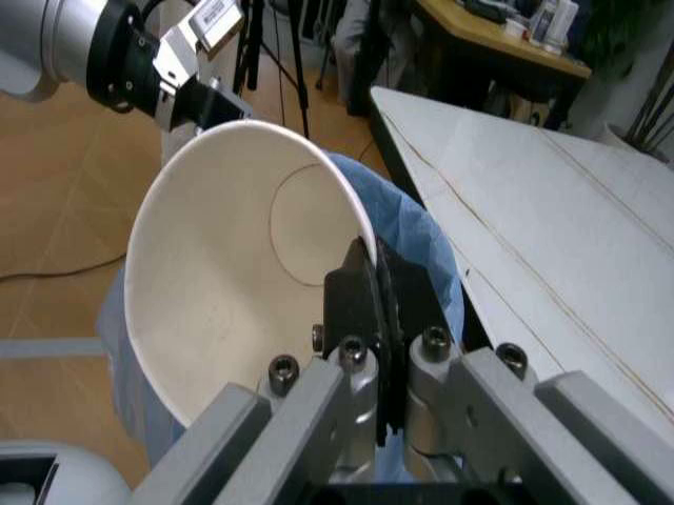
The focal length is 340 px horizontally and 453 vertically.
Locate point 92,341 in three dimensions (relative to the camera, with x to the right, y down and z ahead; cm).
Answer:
(-74.9, 19.6, 104.9)

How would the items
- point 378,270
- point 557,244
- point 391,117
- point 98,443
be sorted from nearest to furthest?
1. point 378,270
2. point 557,244
3. point 391,117
4. point 98,443

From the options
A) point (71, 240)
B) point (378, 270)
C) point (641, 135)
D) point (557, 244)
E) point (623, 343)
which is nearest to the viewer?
point (378, 270)

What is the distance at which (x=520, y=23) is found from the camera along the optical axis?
1.623 metres

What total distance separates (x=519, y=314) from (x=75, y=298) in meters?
1.291

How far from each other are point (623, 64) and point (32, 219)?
3.381 metres

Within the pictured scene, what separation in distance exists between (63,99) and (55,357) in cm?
116.4

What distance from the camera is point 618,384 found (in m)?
0.325

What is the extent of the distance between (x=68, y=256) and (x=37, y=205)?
0.811 ft

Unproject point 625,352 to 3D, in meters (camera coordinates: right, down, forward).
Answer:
(0.302, 0.075, 0.355)

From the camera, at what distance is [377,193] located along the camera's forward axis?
30.4 centimetres

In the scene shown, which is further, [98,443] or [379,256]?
[98,443]

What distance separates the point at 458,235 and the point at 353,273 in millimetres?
326

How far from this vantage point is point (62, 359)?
100.3 cm

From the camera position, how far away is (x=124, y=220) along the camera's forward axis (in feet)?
4.402

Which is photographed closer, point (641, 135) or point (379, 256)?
point (379, 256)

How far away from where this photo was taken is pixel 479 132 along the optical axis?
2.075ft

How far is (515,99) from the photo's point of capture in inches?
86.22

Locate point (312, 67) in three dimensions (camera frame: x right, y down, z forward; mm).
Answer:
(-177, -1110, 2685)

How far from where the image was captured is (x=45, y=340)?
3.345 ft

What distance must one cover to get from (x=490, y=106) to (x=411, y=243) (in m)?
2.331

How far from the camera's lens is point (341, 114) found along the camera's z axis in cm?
233.4
